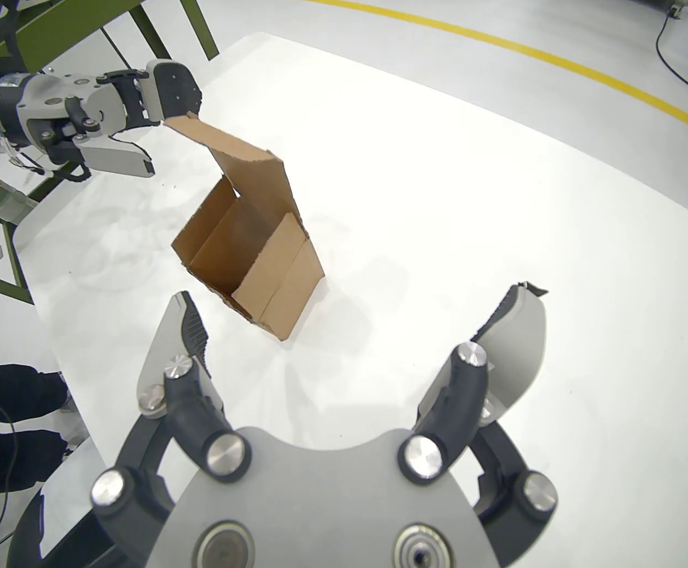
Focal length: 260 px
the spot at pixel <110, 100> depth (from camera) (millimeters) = 196
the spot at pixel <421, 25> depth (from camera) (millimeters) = 1509
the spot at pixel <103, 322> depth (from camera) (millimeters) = 298
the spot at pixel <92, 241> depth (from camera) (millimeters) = 347
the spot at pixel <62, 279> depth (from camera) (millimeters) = 332
